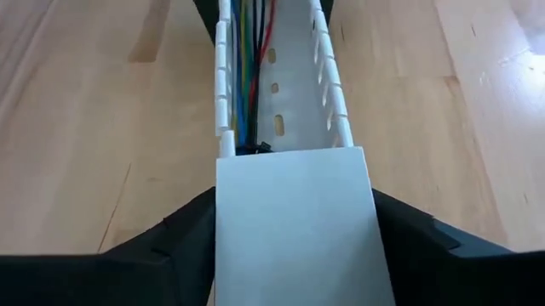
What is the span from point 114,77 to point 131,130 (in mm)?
42

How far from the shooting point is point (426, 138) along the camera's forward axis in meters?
0.141

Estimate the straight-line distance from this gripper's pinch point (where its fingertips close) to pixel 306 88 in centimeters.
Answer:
6.4

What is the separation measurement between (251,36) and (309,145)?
6.8cm

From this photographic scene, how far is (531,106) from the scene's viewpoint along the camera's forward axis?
14.1 cm

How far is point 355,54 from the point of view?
162 millimetres

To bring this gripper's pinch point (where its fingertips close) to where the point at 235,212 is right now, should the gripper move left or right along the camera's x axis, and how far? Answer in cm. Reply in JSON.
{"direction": "left", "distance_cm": 2.2}

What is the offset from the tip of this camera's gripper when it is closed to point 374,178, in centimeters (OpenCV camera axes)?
(4.0, -0.7, 2.7)

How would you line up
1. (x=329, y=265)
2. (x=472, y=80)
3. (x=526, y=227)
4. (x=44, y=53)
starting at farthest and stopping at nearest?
(x=44, y=53) → (x=472, y=80) → (x=526, y=227) → (x=329, y=265)

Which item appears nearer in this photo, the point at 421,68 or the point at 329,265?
the point at 329,265

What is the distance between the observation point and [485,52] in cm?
15.4

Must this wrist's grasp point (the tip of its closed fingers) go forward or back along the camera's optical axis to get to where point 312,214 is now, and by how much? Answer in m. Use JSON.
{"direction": "back", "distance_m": 0.027}

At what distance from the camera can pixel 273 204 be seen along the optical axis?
8.4 cm

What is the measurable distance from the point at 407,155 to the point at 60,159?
190mm

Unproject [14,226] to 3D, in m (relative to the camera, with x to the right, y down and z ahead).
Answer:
(-0.137, 0.039, 0.146)

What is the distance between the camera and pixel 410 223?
72 millimetres

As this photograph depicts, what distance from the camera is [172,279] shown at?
6.1 cm

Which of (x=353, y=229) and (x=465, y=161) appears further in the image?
(x=465, y=161)

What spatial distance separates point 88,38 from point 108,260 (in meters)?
0.201

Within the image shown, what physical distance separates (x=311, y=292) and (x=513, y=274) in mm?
46

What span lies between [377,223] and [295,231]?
0.079 feet

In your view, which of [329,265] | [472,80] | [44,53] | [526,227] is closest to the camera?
[329,265]

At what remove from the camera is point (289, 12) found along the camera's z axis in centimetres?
16.1

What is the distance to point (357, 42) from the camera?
165 millimetres

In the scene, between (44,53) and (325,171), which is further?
(44,53)

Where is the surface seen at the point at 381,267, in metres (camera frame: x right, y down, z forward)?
(0.031, 0.032, 0.077)

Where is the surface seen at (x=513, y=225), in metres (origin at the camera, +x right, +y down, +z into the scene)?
(0.108, 0.032, 0.123)
